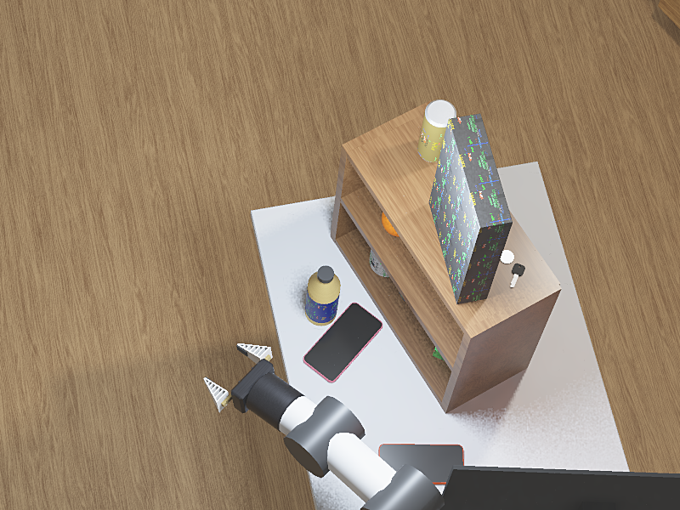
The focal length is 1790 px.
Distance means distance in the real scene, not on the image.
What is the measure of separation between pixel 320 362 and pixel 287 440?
348 mm

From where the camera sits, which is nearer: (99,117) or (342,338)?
(342,338)

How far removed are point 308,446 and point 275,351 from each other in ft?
3.858

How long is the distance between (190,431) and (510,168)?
101.3 centimetres

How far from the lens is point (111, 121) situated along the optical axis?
4.335 metres

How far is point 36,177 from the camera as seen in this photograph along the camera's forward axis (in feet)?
13.979

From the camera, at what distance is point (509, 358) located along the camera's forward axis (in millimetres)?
3203

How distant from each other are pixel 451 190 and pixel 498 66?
5.462 ft

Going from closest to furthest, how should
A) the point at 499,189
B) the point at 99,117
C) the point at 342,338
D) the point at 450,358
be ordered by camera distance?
the point at 499,189 < the point at 450,358 < the point at 342,338 < the point at 99,117

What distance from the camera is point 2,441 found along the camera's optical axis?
13.065 feet

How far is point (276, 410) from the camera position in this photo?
3001 mm

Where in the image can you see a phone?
[342,342]

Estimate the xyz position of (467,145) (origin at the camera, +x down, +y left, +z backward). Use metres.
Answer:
(-0.169, -0.197, -2.768)

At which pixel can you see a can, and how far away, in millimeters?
(434, 129), 2979 millimeters

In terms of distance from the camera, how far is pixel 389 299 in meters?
3.360

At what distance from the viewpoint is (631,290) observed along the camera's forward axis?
4.230 m

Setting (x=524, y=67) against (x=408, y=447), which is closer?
(x=408, y=447)

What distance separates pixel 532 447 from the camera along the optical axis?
128.84 inches

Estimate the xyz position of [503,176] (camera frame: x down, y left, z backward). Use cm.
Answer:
(-15.4, -32.1, -350.4)
